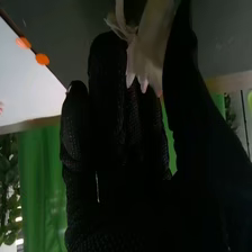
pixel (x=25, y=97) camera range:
22.0 cm.
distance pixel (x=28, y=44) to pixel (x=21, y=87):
8.5 cm.
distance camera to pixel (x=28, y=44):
13.2 cm.
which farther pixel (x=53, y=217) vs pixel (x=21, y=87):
Pixel (x=53, y=217).
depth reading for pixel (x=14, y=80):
17.7 cm.
